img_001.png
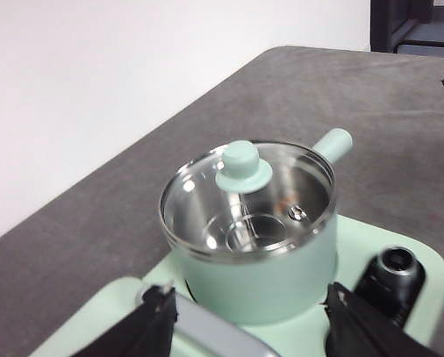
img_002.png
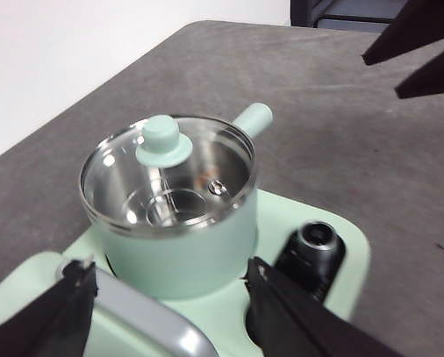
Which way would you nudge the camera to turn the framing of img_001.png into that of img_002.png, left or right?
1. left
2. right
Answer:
2. right
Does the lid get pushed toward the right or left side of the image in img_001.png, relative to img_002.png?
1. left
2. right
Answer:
2. right
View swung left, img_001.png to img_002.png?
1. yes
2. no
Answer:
2. no
